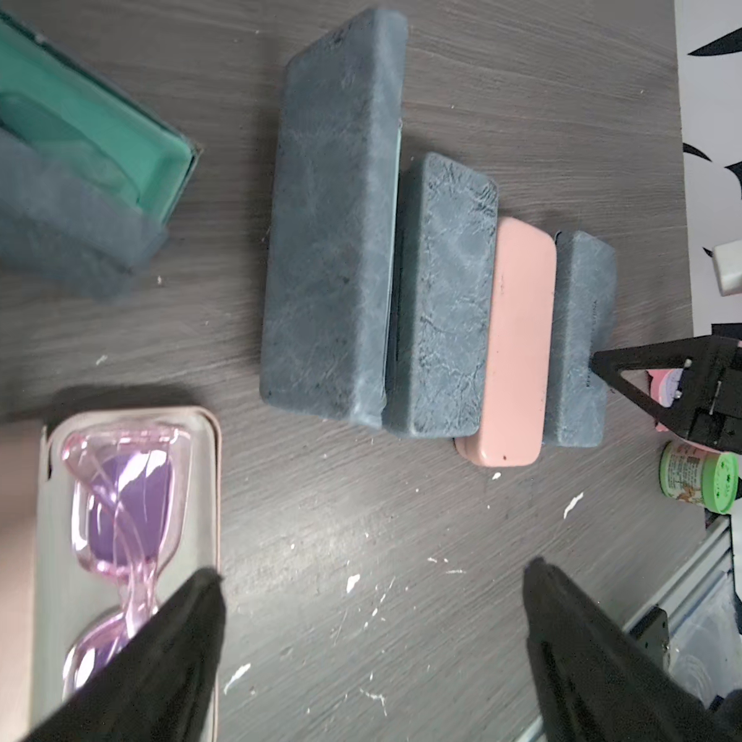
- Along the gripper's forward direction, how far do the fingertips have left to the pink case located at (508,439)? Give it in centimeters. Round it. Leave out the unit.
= 17
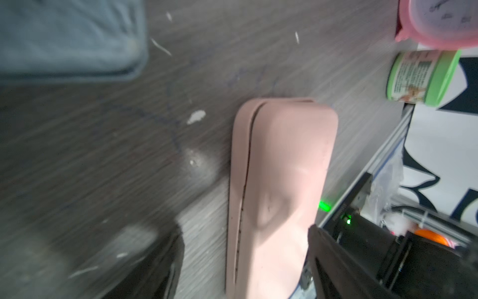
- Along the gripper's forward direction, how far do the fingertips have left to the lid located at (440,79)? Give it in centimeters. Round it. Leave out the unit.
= 14
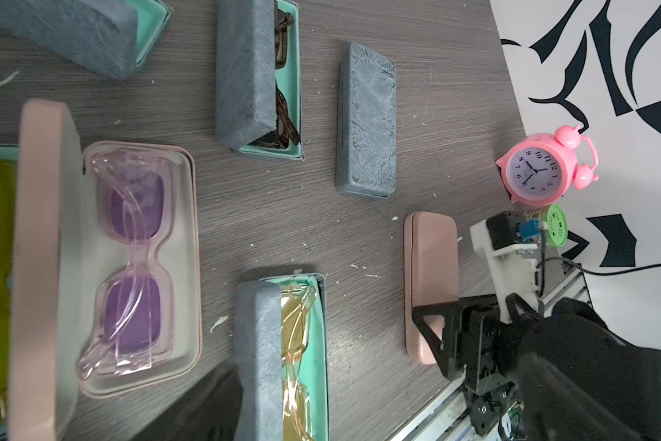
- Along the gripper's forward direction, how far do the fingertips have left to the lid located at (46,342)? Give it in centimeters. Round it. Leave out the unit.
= 4
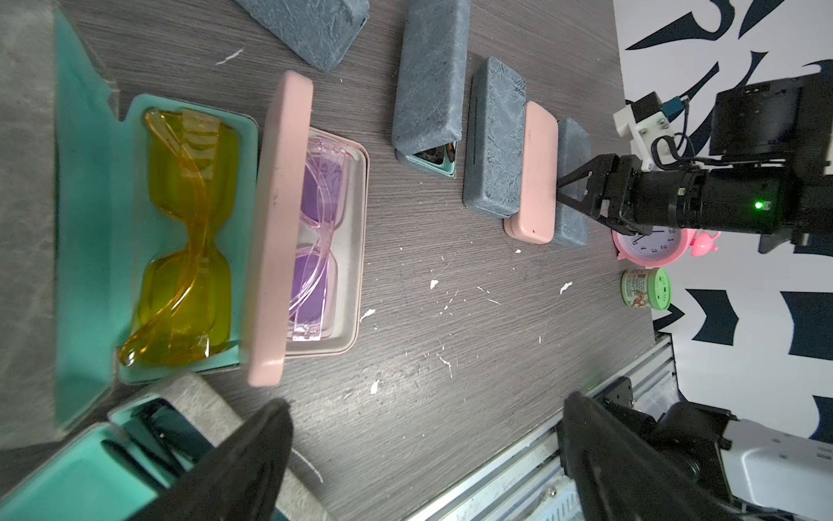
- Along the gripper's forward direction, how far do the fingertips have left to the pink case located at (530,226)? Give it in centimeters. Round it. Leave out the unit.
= 26
